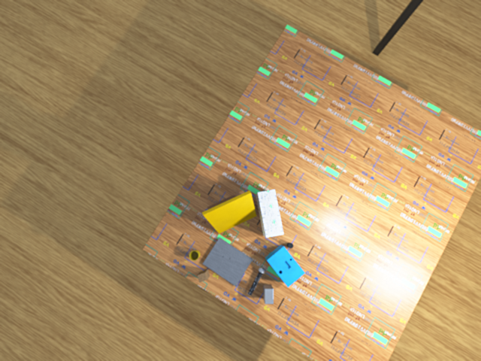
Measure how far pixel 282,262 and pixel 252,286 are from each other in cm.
14 centimeters
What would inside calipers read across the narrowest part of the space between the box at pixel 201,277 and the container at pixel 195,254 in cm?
4 centimeters
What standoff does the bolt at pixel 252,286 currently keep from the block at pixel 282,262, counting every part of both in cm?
2 centimeters
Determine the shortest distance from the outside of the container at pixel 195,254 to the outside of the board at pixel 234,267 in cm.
2 centimeters
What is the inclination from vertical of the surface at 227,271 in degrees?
90°
